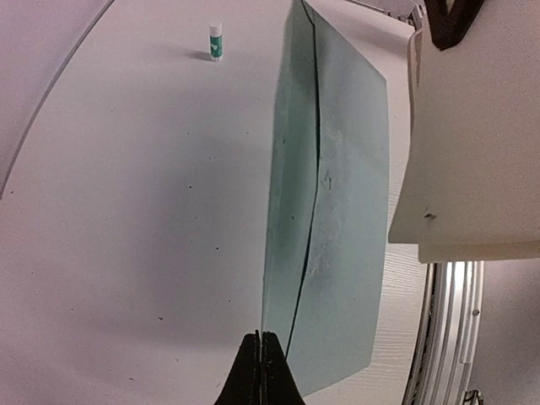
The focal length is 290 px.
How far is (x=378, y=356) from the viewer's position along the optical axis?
34.0 cm

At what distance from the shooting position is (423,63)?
113 mm

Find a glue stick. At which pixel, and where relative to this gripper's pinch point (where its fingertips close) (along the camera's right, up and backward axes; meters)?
(216, 41), offset (-0.073, 0.303, -0.319)

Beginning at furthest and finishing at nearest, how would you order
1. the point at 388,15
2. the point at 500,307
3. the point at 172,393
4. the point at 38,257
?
1. the point at 388,15
2. the point at 500,307
3. the point at 38,257
4. the point at 172,393

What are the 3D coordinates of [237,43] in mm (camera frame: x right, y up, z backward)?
(-45, 281, -472)

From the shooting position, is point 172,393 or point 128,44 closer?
point 172,393

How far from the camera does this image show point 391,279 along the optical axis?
1.229ft

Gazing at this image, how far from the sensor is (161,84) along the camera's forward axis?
432 millimetres

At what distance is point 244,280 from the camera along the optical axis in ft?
1.171

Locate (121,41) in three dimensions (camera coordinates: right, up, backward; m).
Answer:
(-0.274, 0.303, -0.457)

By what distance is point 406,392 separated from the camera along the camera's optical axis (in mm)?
325

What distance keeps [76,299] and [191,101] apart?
0.343m

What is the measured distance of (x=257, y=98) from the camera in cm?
43.9

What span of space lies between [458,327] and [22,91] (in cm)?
83.6

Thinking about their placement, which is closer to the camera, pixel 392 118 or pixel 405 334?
pixel 405 334

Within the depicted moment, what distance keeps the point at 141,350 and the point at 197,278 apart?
0.416ft

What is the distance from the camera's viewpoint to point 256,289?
1.165ft
